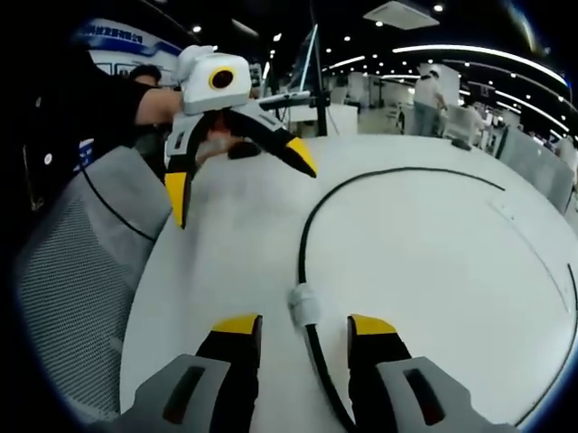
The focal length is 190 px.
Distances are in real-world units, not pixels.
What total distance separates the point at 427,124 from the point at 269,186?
3462 mm

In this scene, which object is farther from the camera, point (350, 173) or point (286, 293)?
point (350, 173)

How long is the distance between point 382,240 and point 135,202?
358mm

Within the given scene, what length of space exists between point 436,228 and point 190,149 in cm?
29.7

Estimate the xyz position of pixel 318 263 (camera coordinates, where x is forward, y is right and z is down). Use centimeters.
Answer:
(17.8, 2.1, 3.8)

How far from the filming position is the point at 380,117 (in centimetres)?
412.2

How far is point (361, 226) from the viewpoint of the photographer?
214mm

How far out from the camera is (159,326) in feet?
0.41

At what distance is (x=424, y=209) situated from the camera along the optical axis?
0.23 m

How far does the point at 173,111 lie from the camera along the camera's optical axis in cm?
18.9

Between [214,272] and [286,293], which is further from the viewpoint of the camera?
[214,272]

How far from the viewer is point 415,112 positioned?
8.071ft

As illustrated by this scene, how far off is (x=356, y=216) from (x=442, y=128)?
3.44 metres

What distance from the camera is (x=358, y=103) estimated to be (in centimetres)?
435.8

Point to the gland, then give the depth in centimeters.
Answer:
(304, 308), 12.8 centimeters

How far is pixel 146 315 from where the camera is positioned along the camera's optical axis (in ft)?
0.44

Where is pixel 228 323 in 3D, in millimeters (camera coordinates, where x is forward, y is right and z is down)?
(91, -38, 55)
